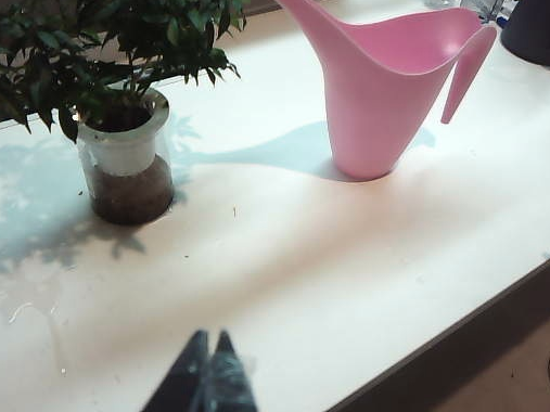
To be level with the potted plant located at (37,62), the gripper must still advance 317mm.
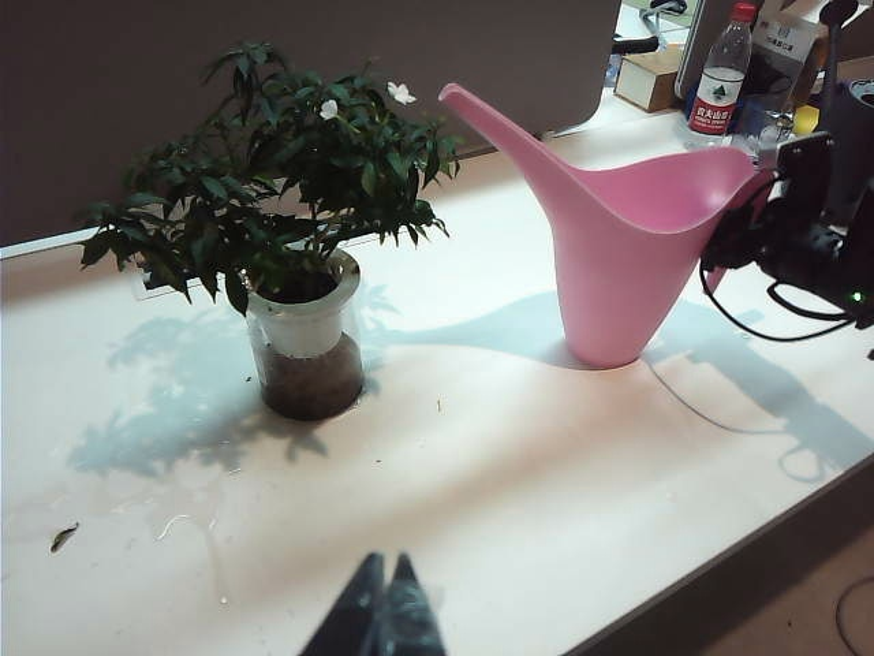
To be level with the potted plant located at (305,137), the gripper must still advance 350mm.
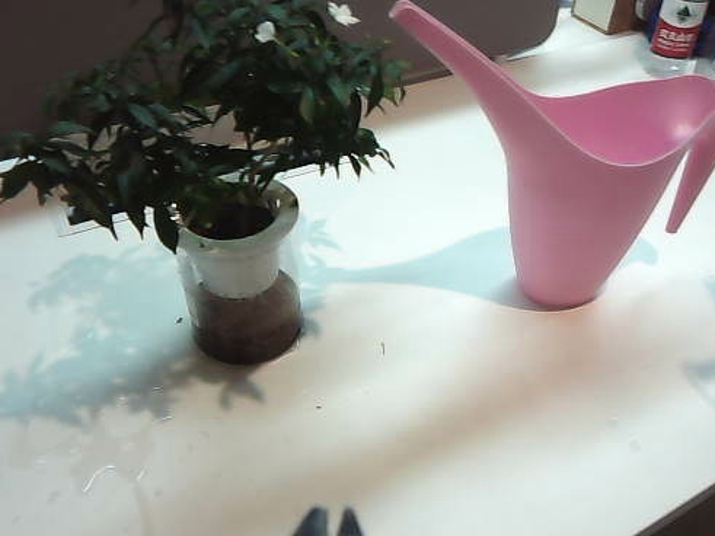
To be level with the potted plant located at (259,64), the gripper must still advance 346mm.
